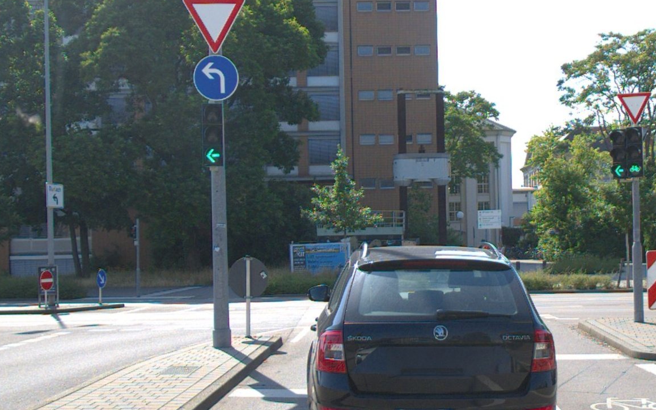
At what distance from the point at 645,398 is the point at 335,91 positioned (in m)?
71.1

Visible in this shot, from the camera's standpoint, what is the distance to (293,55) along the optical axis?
5425 centimetres

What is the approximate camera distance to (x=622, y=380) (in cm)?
968

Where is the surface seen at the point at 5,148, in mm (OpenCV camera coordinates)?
(-16908, -2805, 50233)

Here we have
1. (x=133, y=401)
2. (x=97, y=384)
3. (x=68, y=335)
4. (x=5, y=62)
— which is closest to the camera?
(x=133, y=401)

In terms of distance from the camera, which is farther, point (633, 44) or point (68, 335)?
point (633, 44)

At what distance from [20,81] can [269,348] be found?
143 ft

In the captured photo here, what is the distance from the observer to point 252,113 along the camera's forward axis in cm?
5534

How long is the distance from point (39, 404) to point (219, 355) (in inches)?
112

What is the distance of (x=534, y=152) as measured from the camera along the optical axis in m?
75.8

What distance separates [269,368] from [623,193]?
2887 centimetres

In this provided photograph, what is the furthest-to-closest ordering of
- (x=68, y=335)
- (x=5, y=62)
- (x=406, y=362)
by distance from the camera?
(x=5, y=62), (x=68, y=335), (x=406, y=362)

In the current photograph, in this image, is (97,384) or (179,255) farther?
(179,255)

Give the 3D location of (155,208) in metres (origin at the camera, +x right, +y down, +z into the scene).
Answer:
(-9.29, 0.22, 50.83)

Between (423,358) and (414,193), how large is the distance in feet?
201

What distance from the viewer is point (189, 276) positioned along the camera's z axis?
178ft

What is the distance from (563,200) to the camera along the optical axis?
76154 mm

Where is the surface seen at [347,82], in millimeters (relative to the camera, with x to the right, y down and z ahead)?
(1680, -9946, 78744)

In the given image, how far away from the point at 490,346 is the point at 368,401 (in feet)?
2.62

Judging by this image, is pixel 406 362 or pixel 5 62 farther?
pixel 5 62

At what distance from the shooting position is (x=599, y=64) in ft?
222

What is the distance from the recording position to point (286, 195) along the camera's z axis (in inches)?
2432

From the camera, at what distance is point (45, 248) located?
67028 mm
